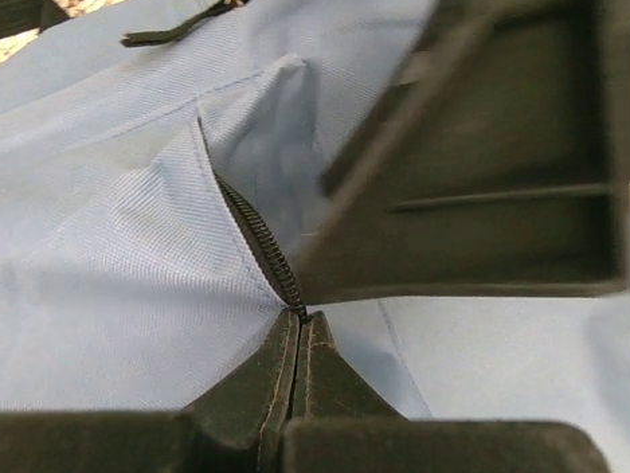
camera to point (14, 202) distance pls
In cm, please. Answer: ~20.7 centimeters
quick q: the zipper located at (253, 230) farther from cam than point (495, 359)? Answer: No
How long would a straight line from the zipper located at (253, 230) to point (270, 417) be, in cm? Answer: ~8.9 centimeters
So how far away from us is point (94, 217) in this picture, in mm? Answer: ~185 millimeters
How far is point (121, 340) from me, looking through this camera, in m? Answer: ~0.196 meters
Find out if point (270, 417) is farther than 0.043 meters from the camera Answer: Yes
